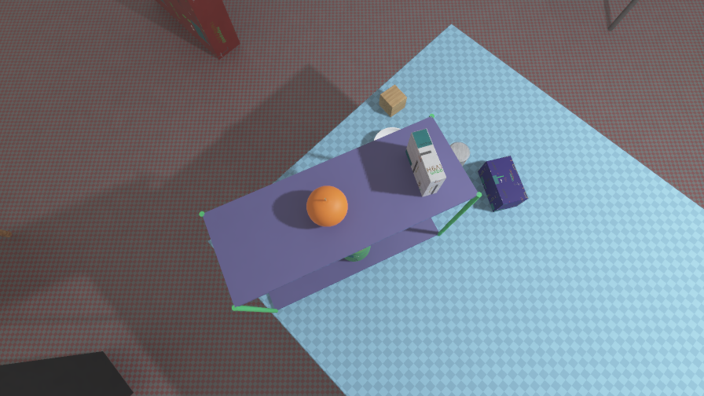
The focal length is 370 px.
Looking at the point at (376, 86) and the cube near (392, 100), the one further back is the point at (376, 86).
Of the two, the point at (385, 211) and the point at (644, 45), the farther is the point at (644, 45).
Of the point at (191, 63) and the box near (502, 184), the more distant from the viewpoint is the point at (191, 63).
